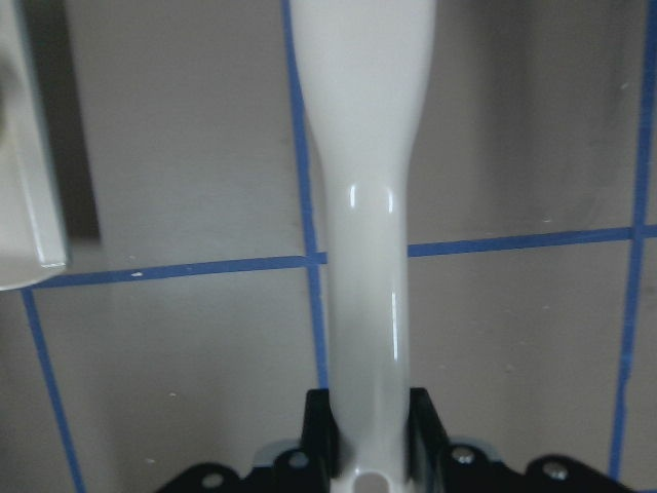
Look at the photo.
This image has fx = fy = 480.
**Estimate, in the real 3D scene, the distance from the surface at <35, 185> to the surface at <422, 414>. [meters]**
approx. 0.350 meters

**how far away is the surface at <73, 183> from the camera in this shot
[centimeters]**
approx. 36.6 centimeters

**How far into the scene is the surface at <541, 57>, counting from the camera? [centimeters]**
approx. 32.4 centimeters

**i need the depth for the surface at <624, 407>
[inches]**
approx. 15.5 inches

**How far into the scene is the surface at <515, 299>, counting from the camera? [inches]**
approx. 14.7 inches

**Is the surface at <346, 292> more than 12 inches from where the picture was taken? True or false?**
false

